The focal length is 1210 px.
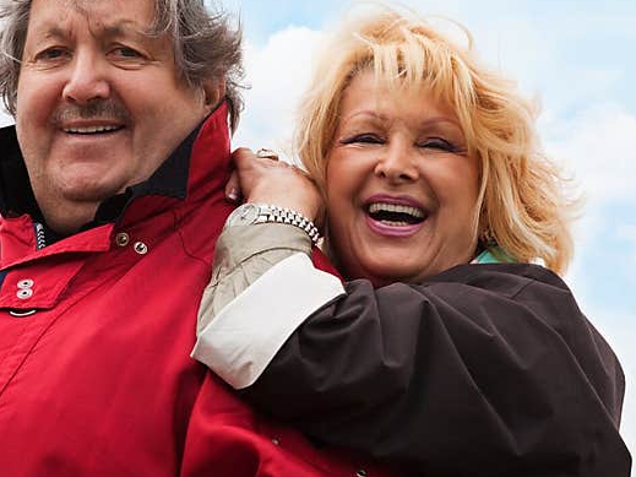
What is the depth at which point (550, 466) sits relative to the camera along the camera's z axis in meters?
3.01

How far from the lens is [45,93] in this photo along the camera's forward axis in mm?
3461

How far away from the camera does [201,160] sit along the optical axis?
135 inches

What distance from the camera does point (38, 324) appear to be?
3.09 meters

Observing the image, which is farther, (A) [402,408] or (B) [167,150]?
(B) [167,150]

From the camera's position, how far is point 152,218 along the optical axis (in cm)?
336

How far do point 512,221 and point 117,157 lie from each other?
114 centimetres

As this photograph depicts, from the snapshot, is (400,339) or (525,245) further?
(525,245)

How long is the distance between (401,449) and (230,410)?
1.37 feet

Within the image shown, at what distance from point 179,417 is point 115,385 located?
0.59ft

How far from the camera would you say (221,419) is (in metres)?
2.87

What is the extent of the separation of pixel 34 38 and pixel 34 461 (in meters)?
1.31

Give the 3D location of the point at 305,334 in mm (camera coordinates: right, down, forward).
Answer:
(-29, 224, 2849)

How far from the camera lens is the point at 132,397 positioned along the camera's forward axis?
2.98 metres

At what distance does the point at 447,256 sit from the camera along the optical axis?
3.48 m

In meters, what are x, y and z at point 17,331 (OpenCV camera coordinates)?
(-0.77, 0.24, 3.09)

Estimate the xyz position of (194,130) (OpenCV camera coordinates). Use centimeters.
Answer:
(-36, -32, 352)

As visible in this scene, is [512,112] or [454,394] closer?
[454,394]

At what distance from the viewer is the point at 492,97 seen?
11.3 feet

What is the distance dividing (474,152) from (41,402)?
1392mm
